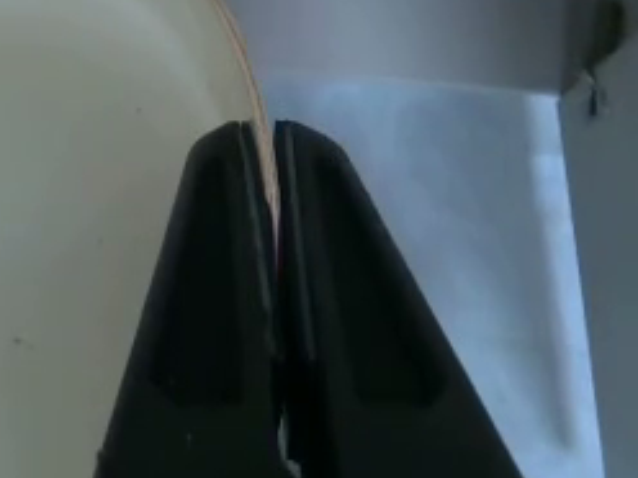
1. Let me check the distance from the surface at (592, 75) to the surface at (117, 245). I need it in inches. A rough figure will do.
Roughly 22 in.
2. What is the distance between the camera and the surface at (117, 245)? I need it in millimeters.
I'd estimate 165 mm.
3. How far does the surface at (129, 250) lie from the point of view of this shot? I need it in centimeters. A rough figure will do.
Roughly 16 cm.
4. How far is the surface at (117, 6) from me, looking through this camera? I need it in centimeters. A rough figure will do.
16 cm or so.
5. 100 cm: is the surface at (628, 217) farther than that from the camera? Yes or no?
no
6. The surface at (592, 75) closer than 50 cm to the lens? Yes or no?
no
